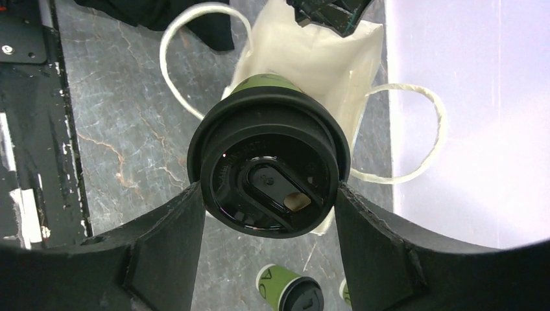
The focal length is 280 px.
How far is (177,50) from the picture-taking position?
17.61 inches

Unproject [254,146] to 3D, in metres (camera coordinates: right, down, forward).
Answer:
(-0.009, -0.005, 0.135)

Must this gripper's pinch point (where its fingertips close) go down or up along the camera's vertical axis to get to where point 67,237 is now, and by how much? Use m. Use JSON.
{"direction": "down", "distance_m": 0.094}

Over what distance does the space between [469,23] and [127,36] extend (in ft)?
2.246

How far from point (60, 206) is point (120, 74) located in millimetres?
200

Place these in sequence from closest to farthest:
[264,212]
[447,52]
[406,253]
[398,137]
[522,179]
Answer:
[406,253]
[264,212]
[522,179]
[447,52]
[398,137]

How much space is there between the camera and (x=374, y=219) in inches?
3.62

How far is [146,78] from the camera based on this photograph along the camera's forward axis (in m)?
0.425

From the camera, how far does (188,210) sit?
110mm

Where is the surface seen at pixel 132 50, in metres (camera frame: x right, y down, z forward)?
(-0.209, -0.156, 0.412)

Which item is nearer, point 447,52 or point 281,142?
point 281,142

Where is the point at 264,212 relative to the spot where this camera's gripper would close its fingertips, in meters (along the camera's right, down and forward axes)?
(-0.003, 0.013, -0.001)

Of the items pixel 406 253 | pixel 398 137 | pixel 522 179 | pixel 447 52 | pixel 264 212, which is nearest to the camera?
pixel 406 253

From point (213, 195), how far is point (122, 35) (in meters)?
0.378

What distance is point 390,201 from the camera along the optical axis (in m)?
0.780

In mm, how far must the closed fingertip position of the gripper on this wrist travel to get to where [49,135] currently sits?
364

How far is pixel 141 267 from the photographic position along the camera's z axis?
0.233 feet

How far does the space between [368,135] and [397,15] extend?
1.074 ft

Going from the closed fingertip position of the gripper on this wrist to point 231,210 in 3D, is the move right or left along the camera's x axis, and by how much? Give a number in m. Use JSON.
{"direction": "left", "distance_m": 0.021}

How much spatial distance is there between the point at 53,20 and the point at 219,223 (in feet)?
1.245

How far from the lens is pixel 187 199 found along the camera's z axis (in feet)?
0.373

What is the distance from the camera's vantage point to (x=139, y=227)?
86 millimetres

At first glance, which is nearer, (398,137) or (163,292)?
(163,292)

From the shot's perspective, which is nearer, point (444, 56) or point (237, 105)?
point (237, 105)

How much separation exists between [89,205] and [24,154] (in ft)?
0.324

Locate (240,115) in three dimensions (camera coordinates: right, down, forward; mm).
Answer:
(-16, -20, 133)

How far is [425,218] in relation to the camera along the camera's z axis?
29.33 inches
